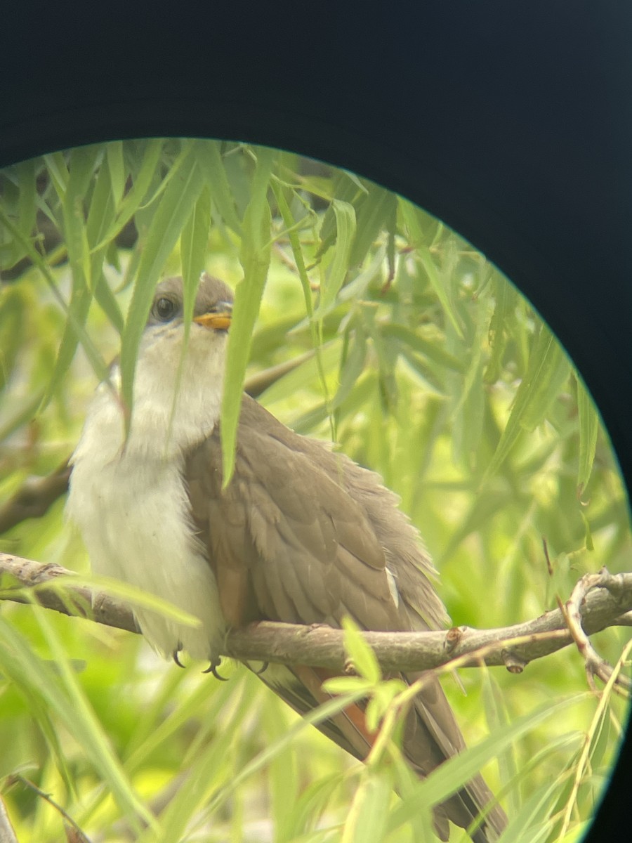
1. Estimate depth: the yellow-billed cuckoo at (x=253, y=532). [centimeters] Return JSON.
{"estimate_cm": 43.1}
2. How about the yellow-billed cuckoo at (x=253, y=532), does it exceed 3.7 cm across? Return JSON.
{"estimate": true}
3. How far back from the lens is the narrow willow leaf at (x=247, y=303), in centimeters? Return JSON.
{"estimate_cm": 37.1}
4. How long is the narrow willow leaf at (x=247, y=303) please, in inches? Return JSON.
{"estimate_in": 3.9}
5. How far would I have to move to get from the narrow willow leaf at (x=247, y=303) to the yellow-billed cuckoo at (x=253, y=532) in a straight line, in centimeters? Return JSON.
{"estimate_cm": 9.3}
